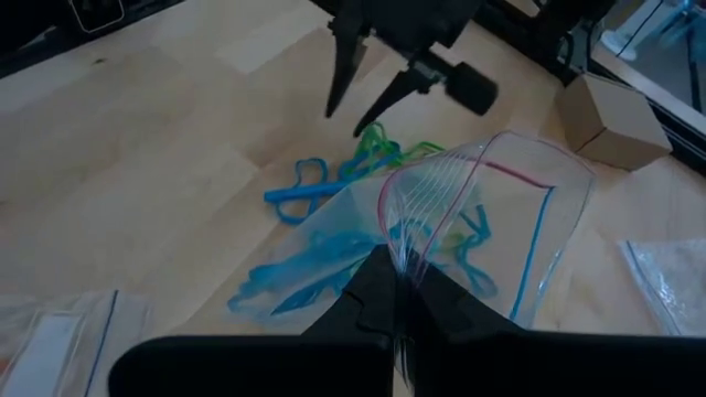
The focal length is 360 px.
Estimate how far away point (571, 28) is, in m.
0.513
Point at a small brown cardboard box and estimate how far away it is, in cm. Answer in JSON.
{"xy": [613, 131], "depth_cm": 42.5}
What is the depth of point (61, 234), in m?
0.241
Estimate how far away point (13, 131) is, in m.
0.266
